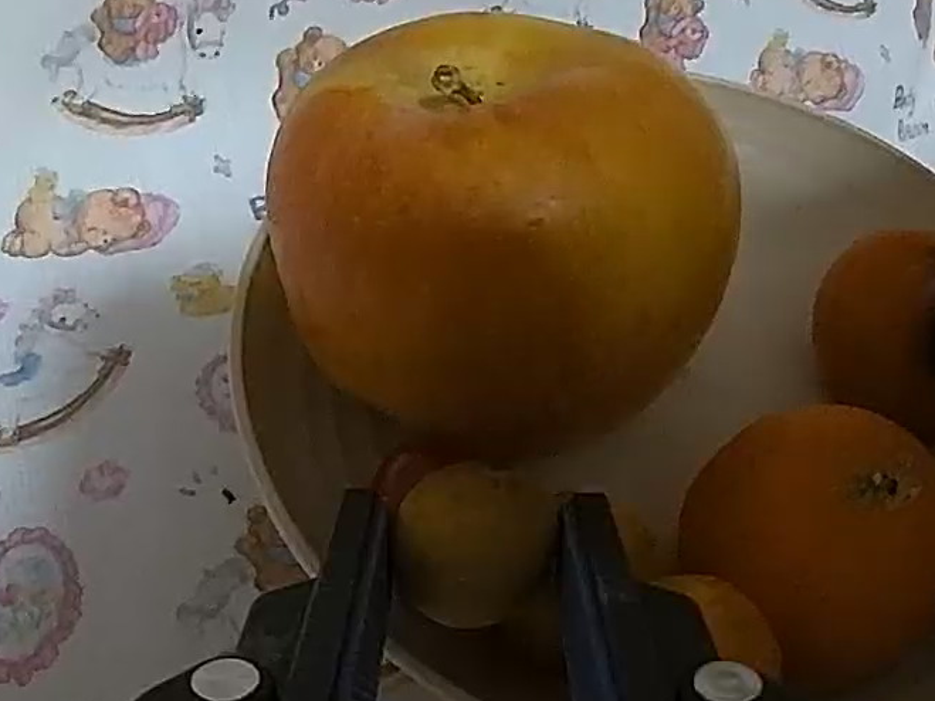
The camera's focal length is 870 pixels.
Prompt: Which side edge of the image does the big orange-yellow fruit at (826, 512) manage to be nearer to than the big yellow-orange fruit at (504, 206), left or right?
Response: Right

Prompt: If the big yellow-orange fruit at (504, 206) tows the big orange-yellow fruit at (826, 512) behind it, which way is the pair heading in the image, right or left?
Response: Left

